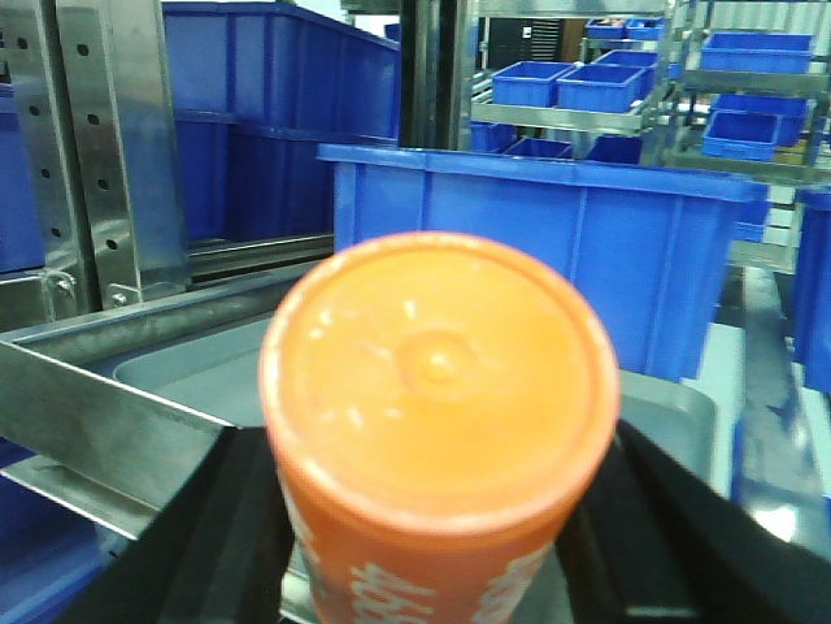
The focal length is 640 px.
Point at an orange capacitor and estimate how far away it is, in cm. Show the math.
Pixel: (439, 377)
Edges: (266, 427), (614, 427)
Span in the image = 614 − 266 = 348 px
Actual span ≈ 4.5 cm
Distance from the camera = focal length × actual span / span in the image = 640 × 4.5 / 348 = 8.3 cm
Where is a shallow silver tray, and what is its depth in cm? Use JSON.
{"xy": [195, 371], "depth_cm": 45.8}
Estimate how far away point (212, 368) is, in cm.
46.7
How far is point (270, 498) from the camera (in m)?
0.095
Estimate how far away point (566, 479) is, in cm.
7.9
